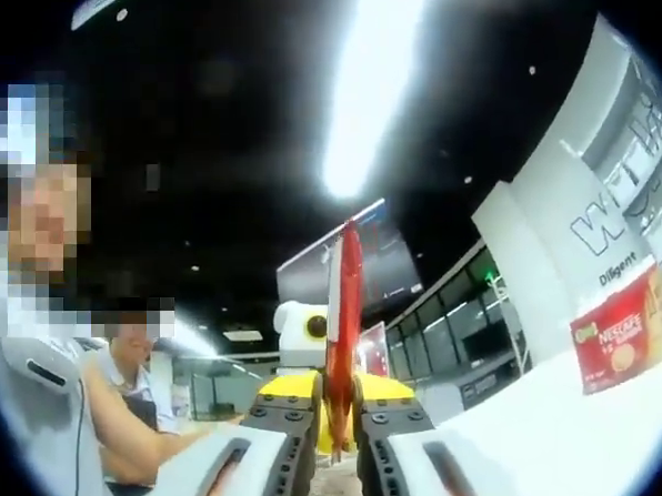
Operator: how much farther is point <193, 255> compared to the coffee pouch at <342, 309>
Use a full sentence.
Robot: Relative to the coffee pouch at <342, 309>, point <193, 255> is further back by 2.60 m.
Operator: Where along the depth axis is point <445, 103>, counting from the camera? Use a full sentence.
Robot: From the lens, point <445, 103> is about 1.61 m away.
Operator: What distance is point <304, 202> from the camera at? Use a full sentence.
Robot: Point <304, 202> lies at roughly 2.35 m from the camera.
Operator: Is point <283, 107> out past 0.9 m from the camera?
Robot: yes
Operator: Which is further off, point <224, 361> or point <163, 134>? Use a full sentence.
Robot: Comparing point <163, 134> and point <224, 361>, the more distant object is point <224, 361>.
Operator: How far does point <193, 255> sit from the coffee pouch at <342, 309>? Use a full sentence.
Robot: In the real scene, the coffee pouch at <342, 309> and point <193, 255> are separated by 3.15 m, point to point.
